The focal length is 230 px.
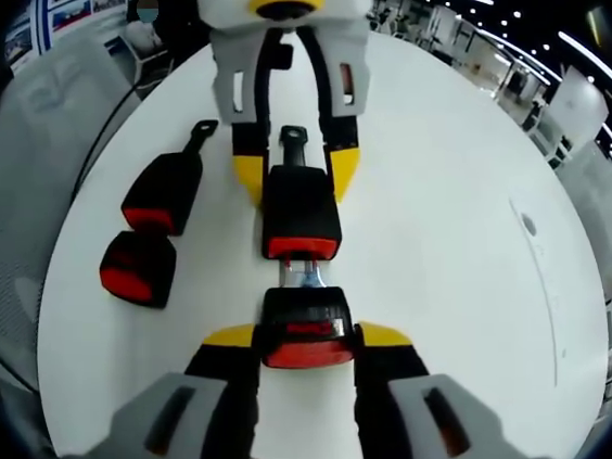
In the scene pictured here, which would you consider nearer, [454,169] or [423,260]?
[423,260]

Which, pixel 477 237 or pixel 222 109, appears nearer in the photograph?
pixel 222 109

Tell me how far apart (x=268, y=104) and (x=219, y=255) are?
0.11 meters

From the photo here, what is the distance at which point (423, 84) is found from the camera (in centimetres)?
45.1

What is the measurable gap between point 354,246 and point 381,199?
61 millimetres

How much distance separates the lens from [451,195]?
22.5 centimetres

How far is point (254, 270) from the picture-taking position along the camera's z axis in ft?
0.50

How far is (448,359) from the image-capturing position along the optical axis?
0.13m

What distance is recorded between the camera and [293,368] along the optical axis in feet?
0.35

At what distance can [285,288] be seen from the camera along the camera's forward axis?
127mm

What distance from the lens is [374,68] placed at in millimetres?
433

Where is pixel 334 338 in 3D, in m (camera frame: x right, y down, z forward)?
(0.015, 0.055, 0.107)

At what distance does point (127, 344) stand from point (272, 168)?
6.75 inches

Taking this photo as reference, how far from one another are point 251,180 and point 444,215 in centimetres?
18.9

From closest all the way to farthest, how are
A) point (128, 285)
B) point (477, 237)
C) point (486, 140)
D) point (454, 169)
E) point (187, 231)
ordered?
point (128, 285) < point (187, 231) < point (477, 237) < point (454, 169) < point (486, 140)

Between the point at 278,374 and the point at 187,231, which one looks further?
the point at 187,231

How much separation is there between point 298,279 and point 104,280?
0.13m

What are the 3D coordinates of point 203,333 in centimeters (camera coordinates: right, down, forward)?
(-6.4, 6.7, 12.4)

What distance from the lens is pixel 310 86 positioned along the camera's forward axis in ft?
1.03

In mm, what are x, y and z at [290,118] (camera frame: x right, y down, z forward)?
(-18, -133, 252)

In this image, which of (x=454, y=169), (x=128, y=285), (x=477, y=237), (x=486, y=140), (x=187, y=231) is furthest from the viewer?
(x=486, y=140)

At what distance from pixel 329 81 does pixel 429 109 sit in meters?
0.36

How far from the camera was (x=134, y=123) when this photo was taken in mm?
227
